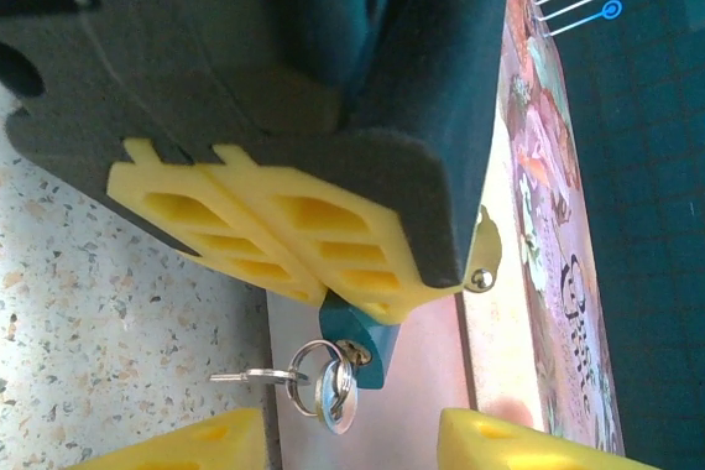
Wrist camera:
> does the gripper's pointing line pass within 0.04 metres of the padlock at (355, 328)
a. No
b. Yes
b
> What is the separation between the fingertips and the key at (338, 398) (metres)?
0.007 metres
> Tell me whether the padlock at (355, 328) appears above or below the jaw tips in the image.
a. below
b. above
b
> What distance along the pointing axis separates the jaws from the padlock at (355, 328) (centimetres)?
1.0 centimetres
